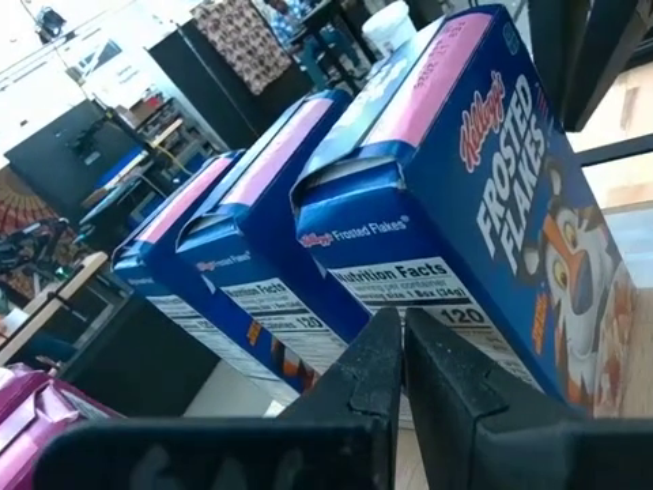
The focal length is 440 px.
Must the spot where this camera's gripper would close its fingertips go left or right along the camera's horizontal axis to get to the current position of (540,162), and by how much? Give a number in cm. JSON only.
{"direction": "right", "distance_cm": 3.9}

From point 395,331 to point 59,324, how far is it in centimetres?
271.4

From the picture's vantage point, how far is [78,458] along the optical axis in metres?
0.037

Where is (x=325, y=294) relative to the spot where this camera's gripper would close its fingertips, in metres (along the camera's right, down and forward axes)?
(-0.019, -0.005, 0.028)

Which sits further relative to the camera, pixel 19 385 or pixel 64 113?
pixel 64 113

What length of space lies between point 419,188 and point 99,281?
275.2 cm

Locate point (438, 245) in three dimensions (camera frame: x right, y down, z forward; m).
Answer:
(0.022, 0.000, 0.086)

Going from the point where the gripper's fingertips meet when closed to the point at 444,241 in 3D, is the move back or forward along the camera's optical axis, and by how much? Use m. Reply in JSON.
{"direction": "back", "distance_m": 0.022}

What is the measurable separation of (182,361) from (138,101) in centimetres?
361.5

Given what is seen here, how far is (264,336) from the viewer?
0.204 m

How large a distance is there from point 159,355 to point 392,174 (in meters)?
2.465

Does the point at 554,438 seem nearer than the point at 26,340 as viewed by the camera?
Yes

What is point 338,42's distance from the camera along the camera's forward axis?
4.272 m

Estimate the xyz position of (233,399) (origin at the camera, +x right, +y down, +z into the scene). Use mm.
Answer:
(-448, 750, 2170)

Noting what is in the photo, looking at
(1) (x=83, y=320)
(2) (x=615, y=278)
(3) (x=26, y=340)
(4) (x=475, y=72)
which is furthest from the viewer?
(1) (x=83, y=320)

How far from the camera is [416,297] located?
4.08 inches

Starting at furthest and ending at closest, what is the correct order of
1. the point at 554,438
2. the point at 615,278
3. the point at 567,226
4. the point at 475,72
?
the point at 615,278 → the point at 567,226 → the point at 475,72 → the point at 554,438

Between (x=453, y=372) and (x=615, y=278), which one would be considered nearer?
(x=453, y=372)

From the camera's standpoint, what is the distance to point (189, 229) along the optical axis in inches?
5.81

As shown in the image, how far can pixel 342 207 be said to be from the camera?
92mm

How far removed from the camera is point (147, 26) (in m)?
4.997

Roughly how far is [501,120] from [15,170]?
3.165 m

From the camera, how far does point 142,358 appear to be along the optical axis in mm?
2269

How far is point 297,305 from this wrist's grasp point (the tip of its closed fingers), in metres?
0.040

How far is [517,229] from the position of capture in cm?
10.3

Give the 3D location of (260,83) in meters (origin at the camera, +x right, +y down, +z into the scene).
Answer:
(-0.776, -1.922, 5.345)

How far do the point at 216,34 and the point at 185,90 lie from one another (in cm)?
77.1
